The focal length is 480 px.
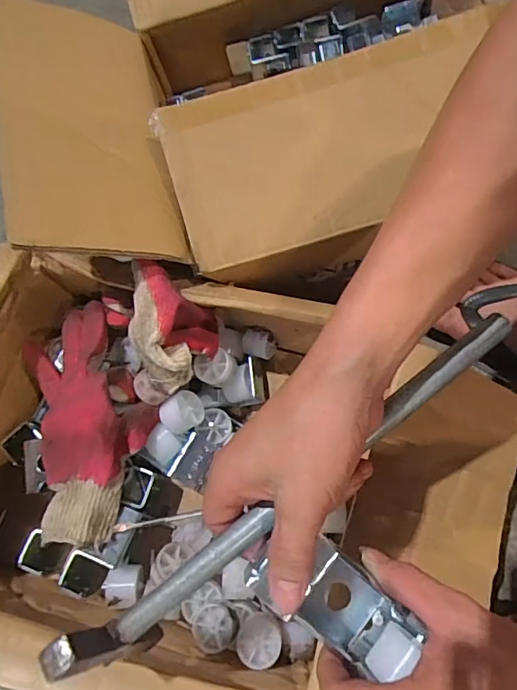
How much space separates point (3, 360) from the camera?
0.44 m

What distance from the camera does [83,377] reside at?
0.41 m

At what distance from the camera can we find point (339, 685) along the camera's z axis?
0.780ft

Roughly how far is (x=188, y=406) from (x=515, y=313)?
32.2cm

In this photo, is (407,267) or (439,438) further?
(439,438)

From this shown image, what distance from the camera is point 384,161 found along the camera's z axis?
15.16 inches

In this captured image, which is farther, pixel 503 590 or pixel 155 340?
pixel 503 590

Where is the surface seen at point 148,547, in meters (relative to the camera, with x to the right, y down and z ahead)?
(-0.103, 0.189, 0.447)

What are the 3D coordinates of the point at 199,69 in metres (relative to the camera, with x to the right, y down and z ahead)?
(-0.067, -0.315, 0.547)

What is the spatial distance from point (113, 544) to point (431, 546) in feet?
0.84

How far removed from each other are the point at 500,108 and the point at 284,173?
8.30 inches

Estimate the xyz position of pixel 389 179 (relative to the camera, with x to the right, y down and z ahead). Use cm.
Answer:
(10.6, -13.3, 38.4)

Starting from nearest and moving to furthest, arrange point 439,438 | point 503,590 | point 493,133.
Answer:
point 493,133, point 439,438, point 503,590

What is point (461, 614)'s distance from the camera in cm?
24.1

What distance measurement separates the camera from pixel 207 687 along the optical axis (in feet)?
0.99

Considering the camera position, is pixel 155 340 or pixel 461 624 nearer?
pixel 461 624

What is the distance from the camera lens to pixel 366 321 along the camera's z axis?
22.6 cm

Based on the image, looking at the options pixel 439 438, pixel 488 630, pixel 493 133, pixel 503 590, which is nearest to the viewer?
pixel 493 133

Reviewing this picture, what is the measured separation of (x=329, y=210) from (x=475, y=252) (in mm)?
180

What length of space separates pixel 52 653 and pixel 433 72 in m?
0.46

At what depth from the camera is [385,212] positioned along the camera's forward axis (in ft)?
1.25

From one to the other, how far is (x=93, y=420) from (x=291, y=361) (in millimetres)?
201

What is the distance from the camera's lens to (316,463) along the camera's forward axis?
22.7 cm
